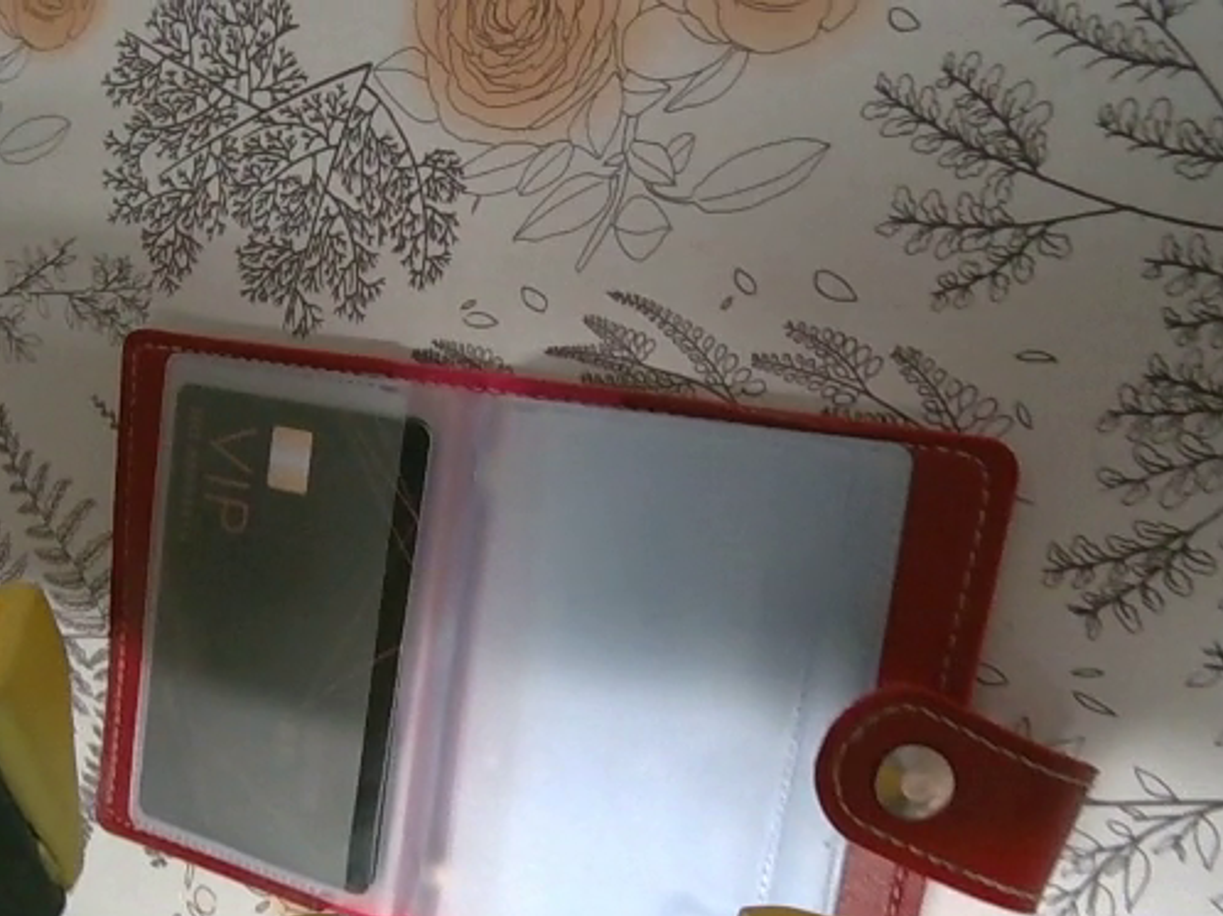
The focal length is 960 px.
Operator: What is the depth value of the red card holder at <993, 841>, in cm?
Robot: 13 centimeters
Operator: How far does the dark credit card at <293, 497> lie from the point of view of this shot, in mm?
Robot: 169 millimeters
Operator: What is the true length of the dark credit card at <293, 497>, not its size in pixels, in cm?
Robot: 9 centimeters
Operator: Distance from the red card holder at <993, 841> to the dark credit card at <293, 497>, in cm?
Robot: 12 centimeters
